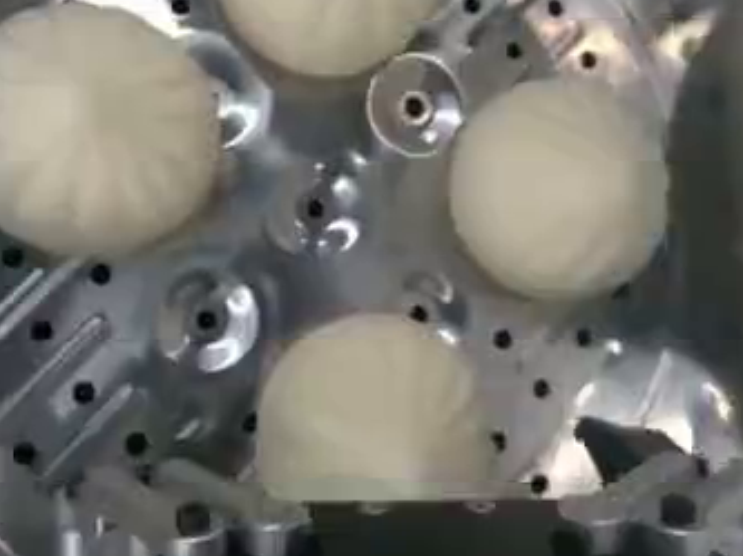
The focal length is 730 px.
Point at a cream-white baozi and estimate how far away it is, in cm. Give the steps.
Pixel: (81, 99)
Edge pixels: (82, 5), (82, 253)
Size in pixels = 253 - 5 = 248 px
Physical size: about 6.8 cm
Depth = focal length * physical size / size in pixels = 730 * 6.8 / 248 = 20.0 cm
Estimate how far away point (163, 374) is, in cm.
23.2
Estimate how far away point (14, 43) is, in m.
0.19
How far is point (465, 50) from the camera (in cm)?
26.1
